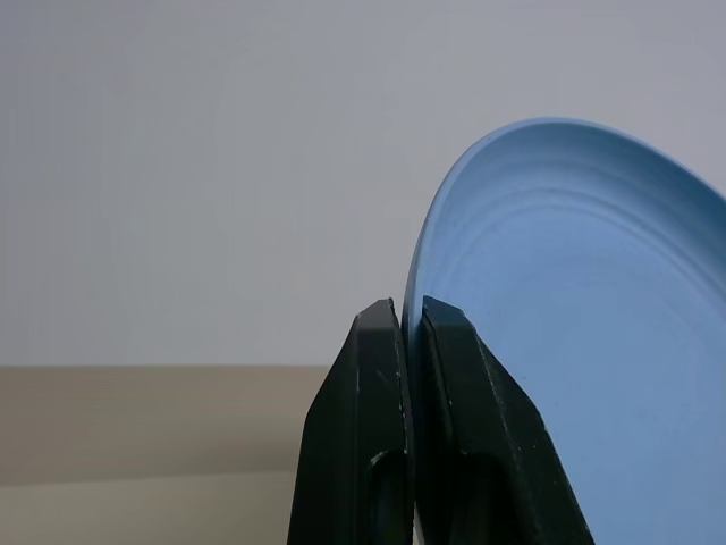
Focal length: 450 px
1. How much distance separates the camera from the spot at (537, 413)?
2.6 inches
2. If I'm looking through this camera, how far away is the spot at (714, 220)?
6.9 inches
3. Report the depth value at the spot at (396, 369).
2.8 inches
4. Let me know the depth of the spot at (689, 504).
5.1 inches
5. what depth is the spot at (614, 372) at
5.6 inches
